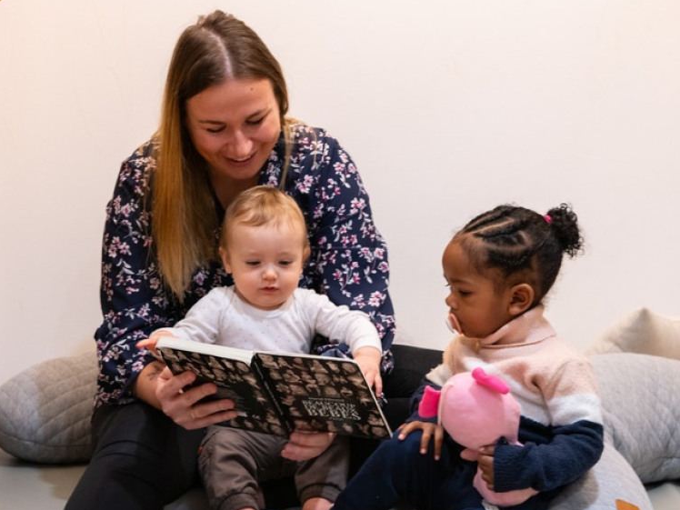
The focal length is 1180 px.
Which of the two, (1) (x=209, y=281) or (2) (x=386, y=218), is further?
(2) (x=386, y=218)

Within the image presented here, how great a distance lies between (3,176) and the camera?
101 inches

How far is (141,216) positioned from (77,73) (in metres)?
0.62

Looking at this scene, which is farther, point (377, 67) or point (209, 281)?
point (377, 67)

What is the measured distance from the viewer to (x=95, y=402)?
2173 mm

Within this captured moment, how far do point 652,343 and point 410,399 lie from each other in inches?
28.9

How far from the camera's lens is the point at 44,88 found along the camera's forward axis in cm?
257

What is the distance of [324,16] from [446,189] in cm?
48

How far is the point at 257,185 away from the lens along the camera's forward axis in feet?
7.01

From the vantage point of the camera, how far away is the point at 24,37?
255cm

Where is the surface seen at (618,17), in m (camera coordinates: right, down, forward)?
(0.64, -0.54, 2.76)

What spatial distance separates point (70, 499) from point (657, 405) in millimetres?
1076

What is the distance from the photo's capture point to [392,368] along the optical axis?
2215 millimetres

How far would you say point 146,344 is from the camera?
1.85 m

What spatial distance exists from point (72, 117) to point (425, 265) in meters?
0.86

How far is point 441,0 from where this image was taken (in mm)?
2692

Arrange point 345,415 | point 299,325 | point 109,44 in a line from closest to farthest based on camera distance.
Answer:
point 345,415, point 299,325, point 109,44

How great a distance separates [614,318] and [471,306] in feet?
3.68

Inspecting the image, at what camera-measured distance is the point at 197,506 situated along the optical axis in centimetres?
199

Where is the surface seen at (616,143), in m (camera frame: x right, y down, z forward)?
(0.64, -0.26, 2.79)

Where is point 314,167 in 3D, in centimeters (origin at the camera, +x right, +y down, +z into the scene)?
(-5, -16, 216)

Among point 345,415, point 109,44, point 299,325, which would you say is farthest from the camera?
point 109,44

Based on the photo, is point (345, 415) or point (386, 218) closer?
point (345, 415)
